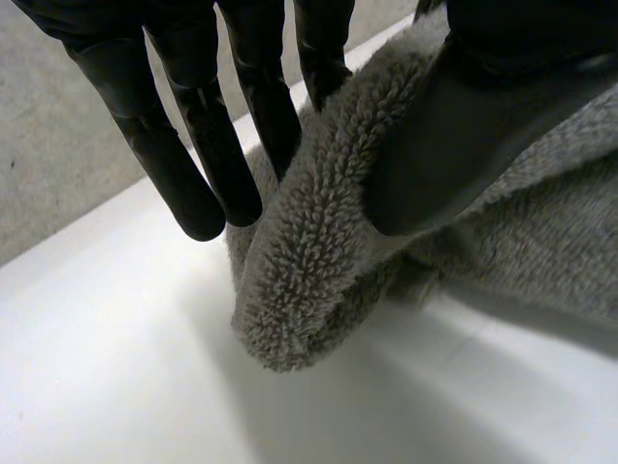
(1) What distance is the point at (x=64, y=430) from the camera at? [metres]
Solution: 0.262 metres
(2) Which one is closer to the lens, the point at (x=63, y=59) or the point at (x=199, y=255), in this image?
Solution: the point at (x=199, y=255)
(3) dist the point at (x=45, y=264) to the point at (x=181, y=136)? [metres]
Solution: 0.256 metres
(4) Give me the range from the camera to the point at (x=85, y=298). [metres]
Solution: 0.374 metres
(5) need distance the point at (x=0, y=284) to the point at (x=64, y=430)
[metres]
Solution: 0.291 metres
